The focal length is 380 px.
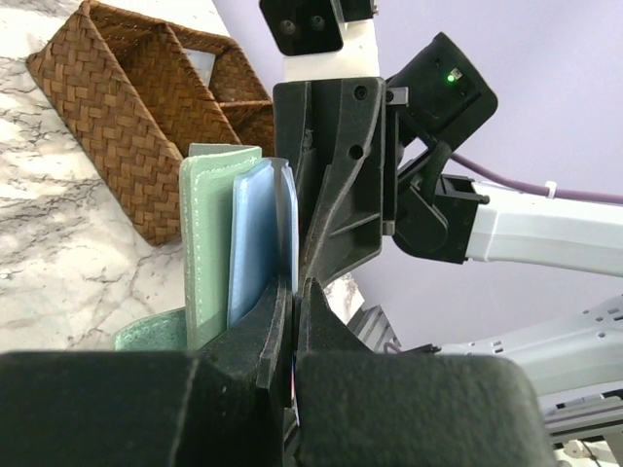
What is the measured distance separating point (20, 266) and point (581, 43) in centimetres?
72.3

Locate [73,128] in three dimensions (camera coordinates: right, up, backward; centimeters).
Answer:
(-20.2, 9.1, -31.5)

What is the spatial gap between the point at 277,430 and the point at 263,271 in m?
0.06

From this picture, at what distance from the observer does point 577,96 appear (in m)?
0.57

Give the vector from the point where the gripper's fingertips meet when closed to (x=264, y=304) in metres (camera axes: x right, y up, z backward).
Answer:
(-0.008, 0.000, 0.038)

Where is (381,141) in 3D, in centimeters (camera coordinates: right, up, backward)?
(3.6, 5.3, -20.9)

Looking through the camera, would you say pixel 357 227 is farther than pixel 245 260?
Yes

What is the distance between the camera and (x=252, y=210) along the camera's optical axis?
117mm

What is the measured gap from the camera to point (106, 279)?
0.29 m

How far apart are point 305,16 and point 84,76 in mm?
201

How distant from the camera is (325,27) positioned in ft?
0.67

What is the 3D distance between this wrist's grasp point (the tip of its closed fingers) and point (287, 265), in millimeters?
18

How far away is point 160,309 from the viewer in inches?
12.70

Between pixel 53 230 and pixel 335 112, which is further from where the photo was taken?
pixel 53 230

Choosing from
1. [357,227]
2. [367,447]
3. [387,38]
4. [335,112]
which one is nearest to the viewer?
[367,447]

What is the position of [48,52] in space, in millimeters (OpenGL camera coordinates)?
(-211, 148, -299)

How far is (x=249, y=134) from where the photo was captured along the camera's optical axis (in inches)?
21.53

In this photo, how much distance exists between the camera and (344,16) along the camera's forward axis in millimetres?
207

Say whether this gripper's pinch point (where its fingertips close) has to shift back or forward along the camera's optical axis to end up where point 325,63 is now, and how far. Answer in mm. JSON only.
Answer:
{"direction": "forward", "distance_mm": 66}

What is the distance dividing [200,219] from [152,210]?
9.60 inches

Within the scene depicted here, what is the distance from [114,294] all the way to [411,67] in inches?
10.94

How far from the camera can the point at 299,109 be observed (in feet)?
0.67

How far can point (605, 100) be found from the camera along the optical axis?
1.820 feet

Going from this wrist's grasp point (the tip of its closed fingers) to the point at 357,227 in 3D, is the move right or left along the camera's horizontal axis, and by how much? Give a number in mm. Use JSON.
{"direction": "right", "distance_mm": 32}

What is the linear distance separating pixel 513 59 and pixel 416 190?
45.2 cm

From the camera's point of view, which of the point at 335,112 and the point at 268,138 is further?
the point at 268,138

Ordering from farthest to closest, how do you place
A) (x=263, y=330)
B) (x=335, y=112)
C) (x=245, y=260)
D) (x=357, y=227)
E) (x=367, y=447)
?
(x=357, y=227), (x=335, y=112), (x=245, y=260), (x=263, y=330), (x=367, y=447)
